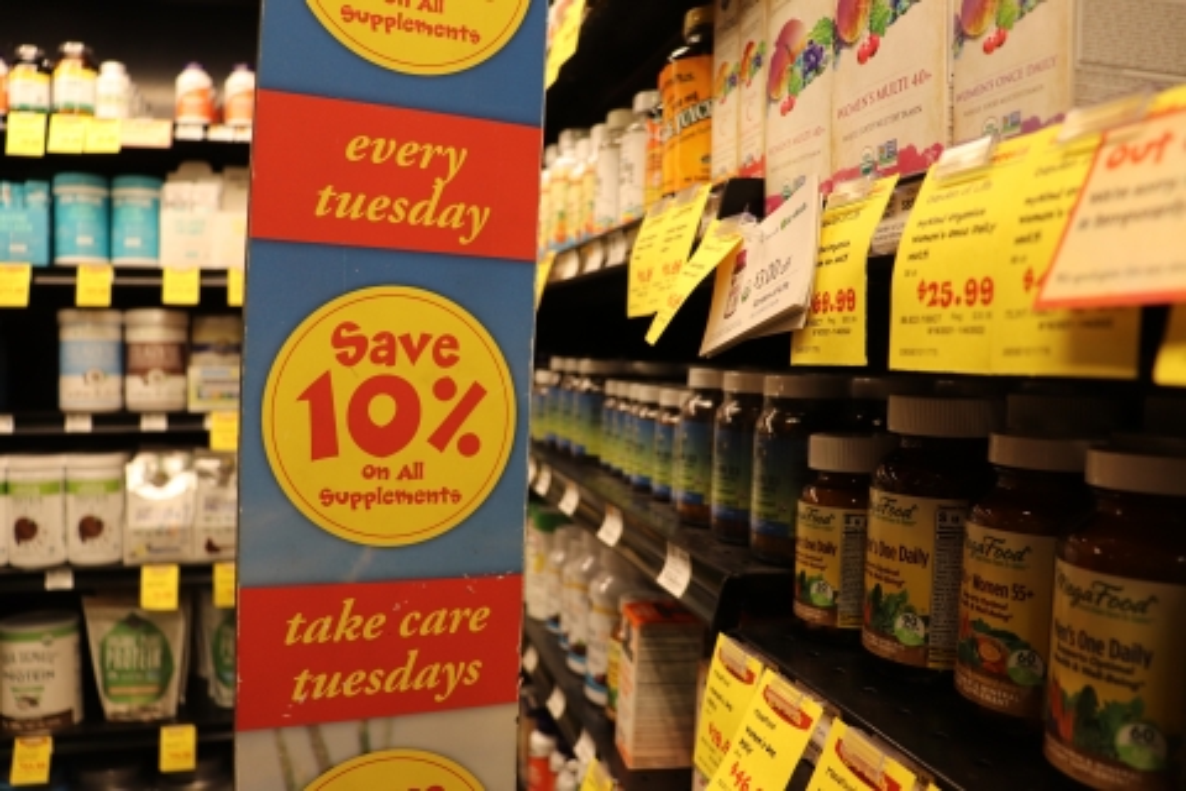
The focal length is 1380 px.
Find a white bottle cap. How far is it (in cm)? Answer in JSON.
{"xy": [945, 416], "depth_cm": 65.9}
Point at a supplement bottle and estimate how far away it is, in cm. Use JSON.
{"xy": [1016, 572], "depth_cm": 58.8}
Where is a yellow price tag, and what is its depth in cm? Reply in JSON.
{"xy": [841, 283], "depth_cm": 60.2}
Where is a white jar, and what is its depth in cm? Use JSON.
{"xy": [95, 507], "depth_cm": 163.2}
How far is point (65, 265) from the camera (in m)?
1.66
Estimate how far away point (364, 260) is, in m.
0.72
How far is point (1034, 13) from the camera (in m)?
0.56
